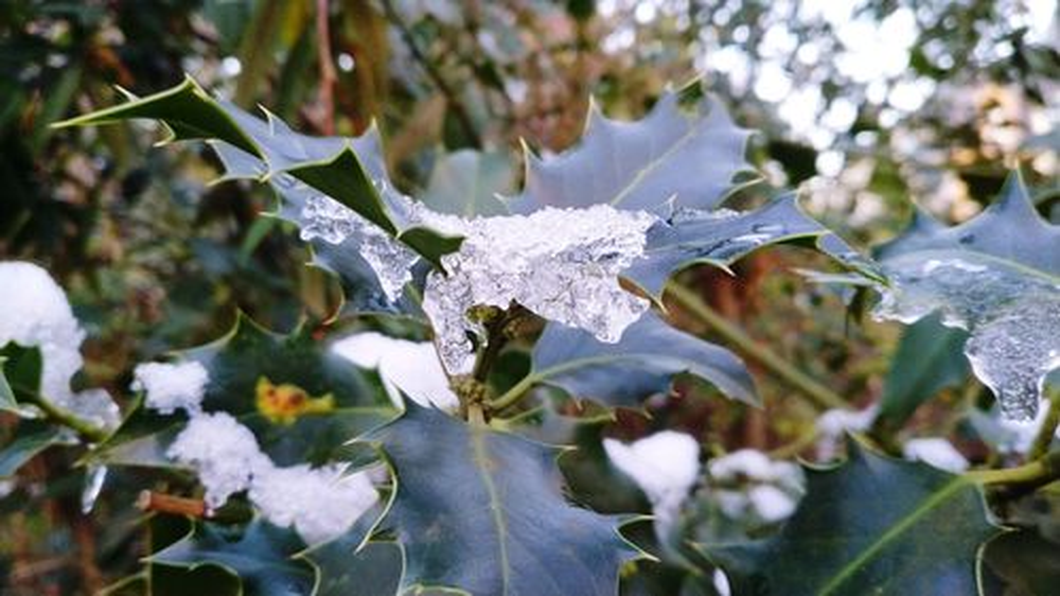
closer to camera (the holly leaf seen at (285, 158) vs pixel (601, 141)) - The holly leaf seen at (285, 158)
farther object (pixel (405, 461) | pixel (912, 486)) - Pixel (912, 486)
the clump of ice seen at (539, 274) depth - 0.28 m
Euclidean the holly leaf seen at (285, 158)–the clump of ice seen at (539, 274) - 0.05 m
pixel (480, 486) camera depth - 0.28 m
